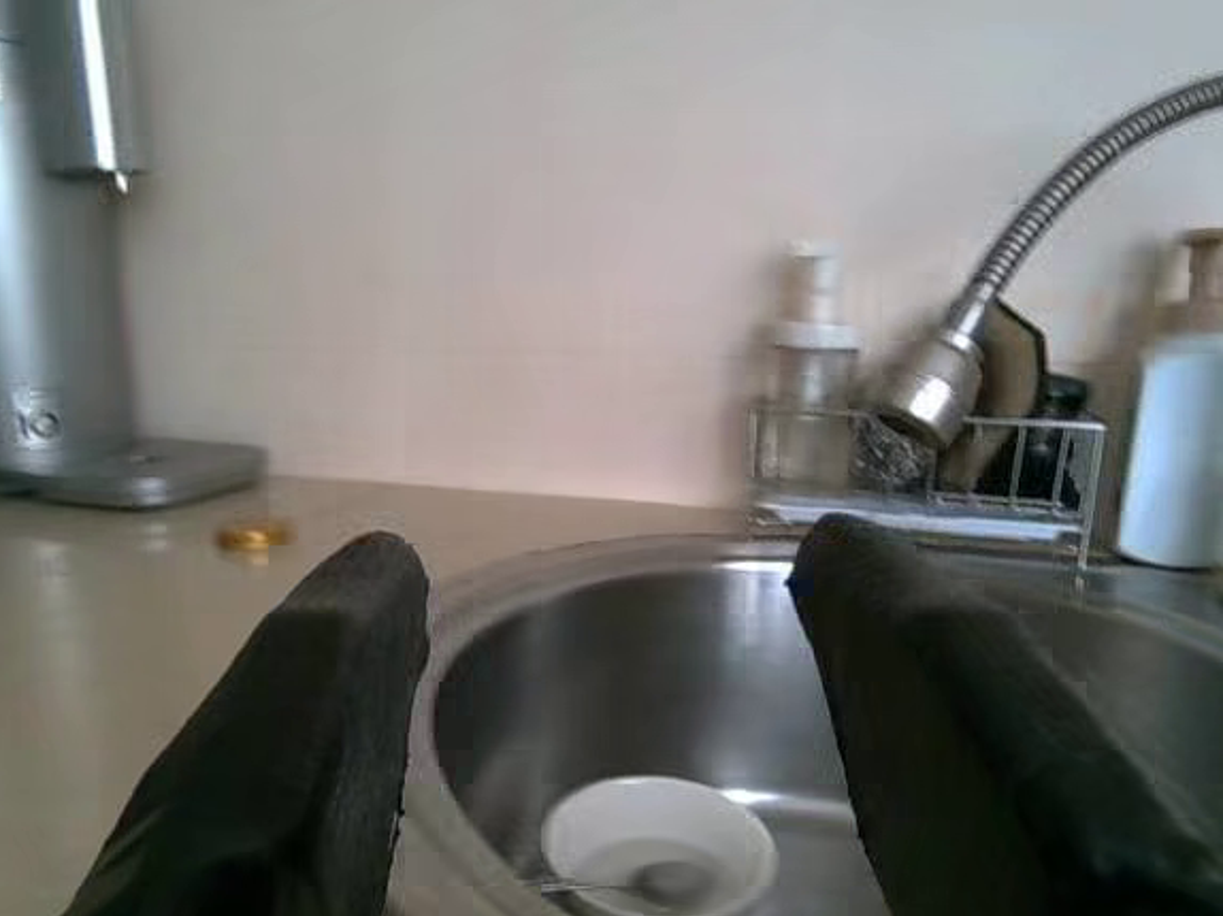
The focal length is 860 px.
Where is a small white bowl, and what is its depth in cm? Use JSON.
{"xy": [657, 855], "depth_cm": 44.7}
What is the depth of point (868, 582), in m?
0.086
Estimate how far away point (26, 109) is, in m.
0.611
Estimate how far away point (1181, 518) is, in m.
0.476
